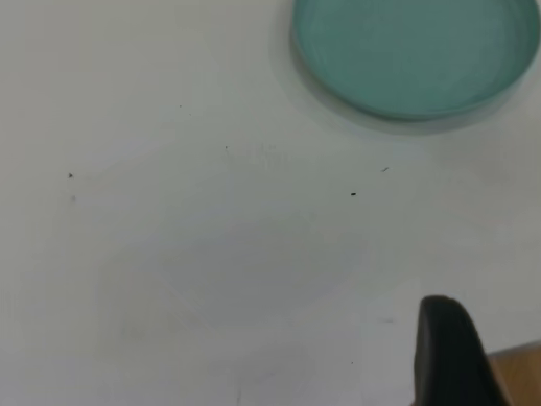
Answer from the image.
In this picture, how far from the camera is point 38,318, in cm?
44.4

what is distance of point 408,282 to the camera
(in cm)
43.7

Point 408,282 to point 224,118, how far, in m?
0.192

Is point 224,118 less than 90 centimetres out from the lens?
Yes

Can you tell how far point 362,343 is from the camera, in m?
0.421

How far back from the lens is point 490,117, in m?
0.489

